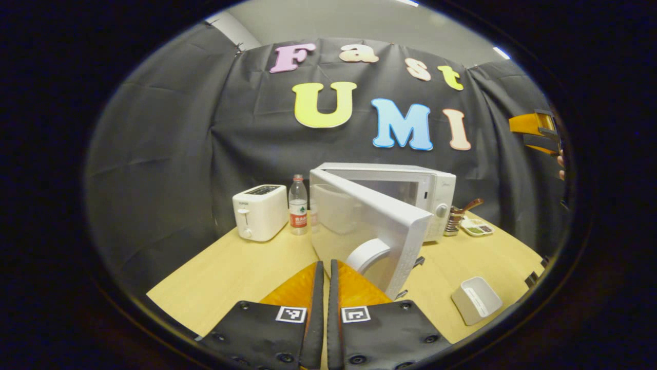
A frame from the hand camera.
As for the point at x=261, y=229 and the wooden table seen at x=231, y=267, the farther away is the point at x=261, y=229.
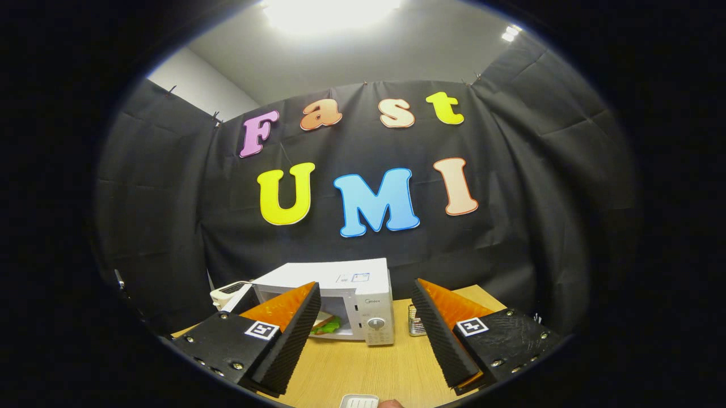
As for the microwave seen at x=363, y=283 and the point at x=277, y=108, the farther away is the point at x=277, y=108.
